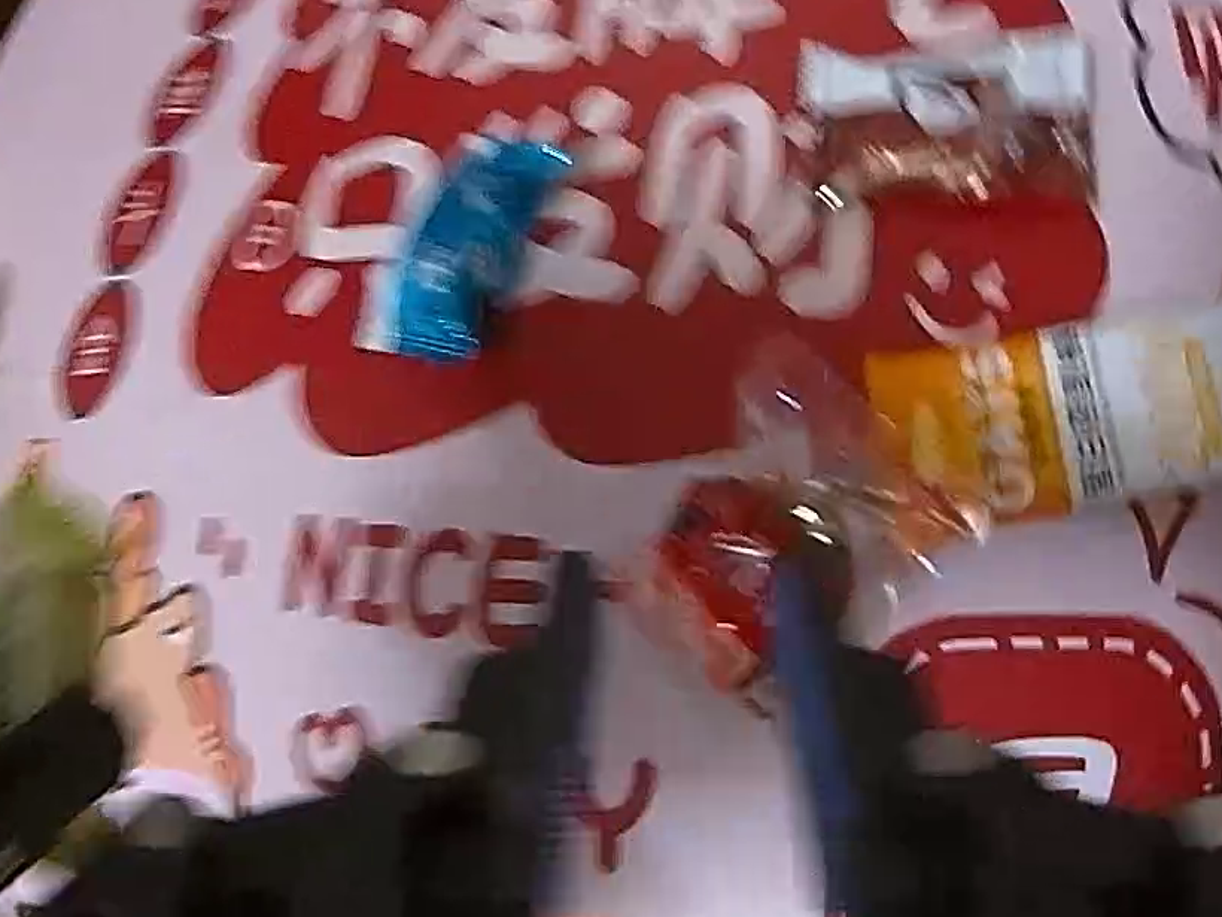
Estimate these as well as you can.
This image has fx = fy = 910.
If this image were shown on a transparent display and viewed from its back, is the red candy at (727, 606) to the right or left of the blue packet at (467, 248)?
Left.

If the blue packet at (467, 248) and the red candy at (727, 606) were accidentally swapped, on which side of the red candy at (727, 606) would the blue packet at (467, 248) then be, left or right?
Right.

